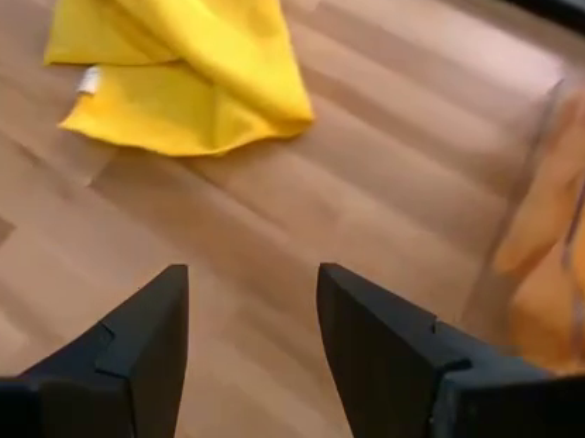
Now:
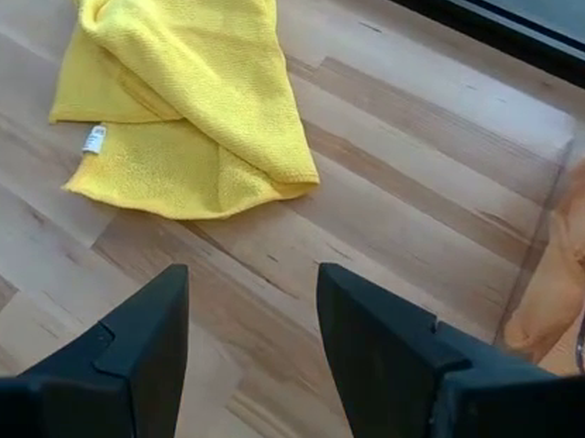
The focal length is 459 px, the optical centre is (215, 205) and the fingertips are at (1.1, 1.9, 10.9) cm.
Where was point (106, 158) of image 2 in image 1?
[102, 98]
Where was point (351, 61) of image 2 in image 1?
[346, 4]
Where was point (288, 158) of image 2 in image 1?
[283, 97]
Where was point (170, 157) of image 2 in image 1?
[166, 97]
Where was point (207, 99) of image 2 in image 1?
[204, 39]
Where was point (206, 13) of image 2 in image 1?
out of view
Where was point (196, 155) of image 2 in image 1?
[192, 95]
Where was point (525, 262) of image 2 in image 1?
[512, 196]
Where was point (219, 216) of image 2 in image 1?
[214, 152]
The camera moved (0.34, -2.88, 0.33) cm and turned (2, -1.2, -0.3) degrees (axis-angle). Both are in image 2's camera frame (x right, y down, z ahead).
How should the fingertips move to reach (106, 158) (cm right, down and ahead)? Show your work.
Same point in image 1: (102, 98)
Lens distortion: small
Without the rotation = (102, 98) rotated by (-2, 1.2, 0.3) degrees = (113, 115)
Disparity in y = 115 - 158 = -43 px
Pixels from centre = 115 - 205 = -90 px
Depth = (focal length * move down - pixels from centre * move ahead) / disparity = (459 * (-2.88) - (-90) * 0.33) / (-43) = (-1321.92 - (-29.7)) / (-43) = -1292.22 / (-43) = 30.1 cm
Right of the camera = (x - centre x) * depth / focal length = (106 - 215) * 30.1 / 459 = -7.1 cm
Down from the camera = (y - centre y) * depth / focal length = (158 - 205) * 30.1 / 459 = -3.1 cm
From the fingertips = (right, down, depth) - fingertips = (-7.1, -3.1, 30.1) - (1.1, 1.9, 10.9) = (-8.2, -5.0, 19.2) cm
Would the fingertips close on that exact spot? no
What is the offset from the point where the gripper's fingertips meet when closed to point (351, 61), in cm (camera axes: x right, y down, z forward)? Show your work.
Same point in image 1: (346, 4)
Lens distortion: small
Without the rotation = (346, 4) rotated by (-2, 1.2, 0.3) degrees = (355, 22)
Disparity in y = 22 - 61 = -39 px
Pixels from centre = 22 - 205 = -183 px
Depth = (focal length * move down - pixels from centre * move ahead) / disparity = (459 * (-2.88) - (-183) * 0.33) / (-39) = (-1321.92 - (-60.39)) / (-39) = -1261.53 / (-39) = 32.3 cm
Right of the camera = (x - centre x) * depth / focal length = (351 - 215) * 32.3 / 459 = 9.6 cm
Down from the camera = (y - centre y) * depth / focal length = (61 - 205) * 32.3 / 459 = -10.1 cm
From the fingertips = (right, down, depth) - fingertips = (9.6, -10.1, 32.3) - (1.1, 1.9, 10.9) = (8.5, -12.0, 21.4) cm
Would the fingertips close on that exact spot? no
